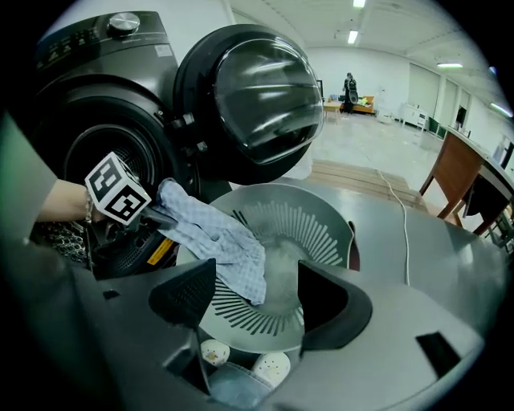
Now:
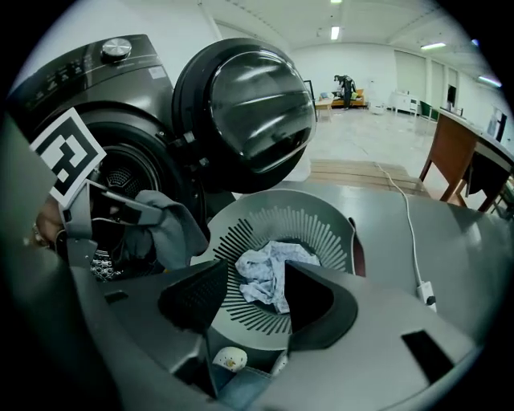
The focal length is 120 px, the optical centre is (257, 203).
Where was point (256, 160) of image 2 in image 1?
[258, 151]
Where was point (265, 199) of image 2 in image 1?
[263, 193]
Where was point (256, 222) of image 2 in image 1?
[251, 216]
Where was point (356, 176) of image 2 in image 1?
[356, 181]
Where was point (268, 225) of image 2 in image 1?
[263, 220]
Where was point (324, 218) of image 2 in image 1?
[321, 219]
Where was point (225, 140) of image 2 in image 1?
[228, 127]
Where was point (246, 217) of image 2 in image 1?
[241, 209]
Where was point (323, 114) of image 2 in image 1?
[330, 115]
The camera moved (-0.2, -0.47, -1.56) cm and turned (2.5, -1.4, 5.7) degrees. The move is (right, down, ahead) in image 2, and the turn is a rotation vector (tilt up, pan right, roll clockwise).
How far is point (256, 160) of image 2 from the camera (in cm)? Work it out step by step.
In image 1: (258, 151)
Lens distortion: small
Without the rotation = (258, 151) rotated by (-2.5, 1.4, -5.7) degrees = (256, 157)
Parallax in y = 157 − 160 = -3 px, too small to triangulate
Depth by eye ≈ 27.9 cm
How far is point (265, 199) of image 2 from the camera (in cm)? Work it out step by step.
In image 1: (263, 193)
Lens distortion: small
Without the rotation = (263, 193) rotated by (-2.5, 1.4, -5.7) degrees = (265, 198)
Parallax in y = 198 − 199 = -1 px, too small to triangulate
Depth by eye ≈ 33.9 cm
